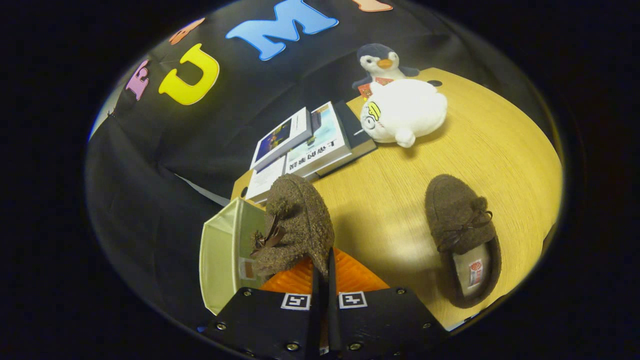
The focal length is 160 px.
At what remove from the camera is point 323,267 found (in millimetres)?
102

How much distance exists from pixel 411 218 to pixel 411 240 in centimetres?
4.2

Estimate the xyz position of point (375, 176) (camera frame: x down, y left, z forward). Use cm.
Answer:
(-2.2, -10.2, 32.1)

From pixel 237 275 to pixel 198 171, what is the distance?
922 millimetres

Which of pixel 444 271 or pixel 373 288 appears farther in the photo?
pixel 444 271

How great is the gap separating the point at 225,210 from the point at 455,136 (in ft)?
1.648

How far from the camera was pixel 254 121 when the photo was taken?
0.632 m

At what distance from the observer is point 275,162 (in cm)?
43.9

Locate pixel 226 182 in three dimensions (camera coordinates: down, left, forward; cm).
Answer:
(-3.0, 61.9, 90.1)

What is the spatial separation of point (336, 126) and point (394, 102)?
0.505 ft

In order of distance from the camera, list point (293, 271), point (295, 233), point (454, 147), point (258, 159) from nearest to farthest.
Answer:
point (293, 271) → point (295, 233) → point (454, 147) → point (258, 159)

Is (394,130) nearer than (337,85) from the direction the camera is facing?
Yes

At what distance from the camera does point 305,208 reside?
129mm

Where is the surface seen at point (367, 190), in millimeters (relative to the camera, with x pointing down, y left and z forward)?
(10, -85, 316)

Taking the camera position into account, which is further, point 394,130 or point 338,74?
point 338,74

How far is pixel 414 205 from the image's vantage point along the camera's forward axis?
247mm

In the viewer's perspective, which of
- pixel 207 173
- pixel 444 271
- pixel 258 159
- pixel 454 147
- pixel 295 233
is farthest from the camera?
pixel 207 173

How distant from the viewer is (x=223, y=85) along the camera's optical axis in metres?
0.446

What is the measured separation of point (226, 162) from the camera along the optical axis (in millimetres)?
777

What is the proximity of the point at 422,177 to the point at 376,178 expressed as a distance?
93 mm

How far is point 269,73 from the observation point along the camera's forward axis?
0.457 m

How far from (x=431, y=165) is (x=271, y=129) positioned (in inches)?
26.03

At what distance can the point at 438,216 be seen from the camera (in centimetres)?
17.3
